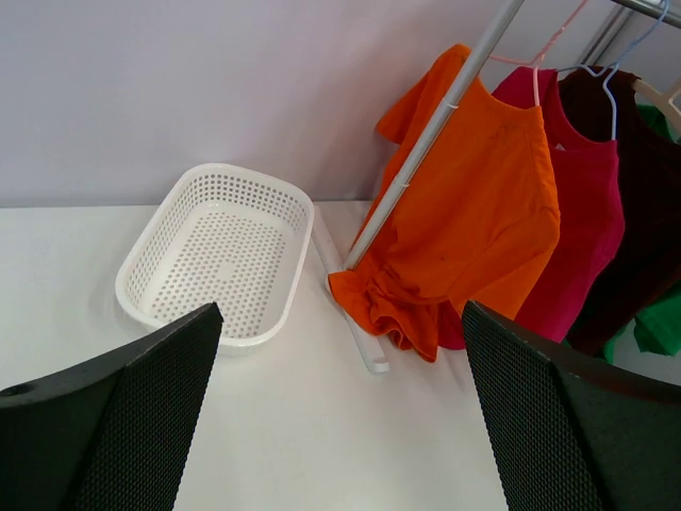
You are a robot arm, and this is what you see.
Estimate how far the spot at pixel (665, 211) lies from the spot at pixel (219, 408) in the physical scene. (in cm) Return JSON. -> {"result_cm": 68.0}
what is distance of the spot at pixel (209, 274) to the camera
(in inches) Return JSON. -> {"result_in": 27.4}
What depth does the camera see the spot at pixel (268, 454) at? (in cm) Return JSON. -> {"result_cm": 54.5}
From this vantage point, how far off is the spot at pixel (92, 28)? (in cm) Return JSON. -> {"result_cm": 53.3}
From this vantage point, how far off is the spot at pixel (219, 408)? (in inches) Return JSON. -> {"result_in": 22.2}
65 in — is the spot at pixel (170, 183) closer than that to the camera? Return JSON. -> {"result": true}
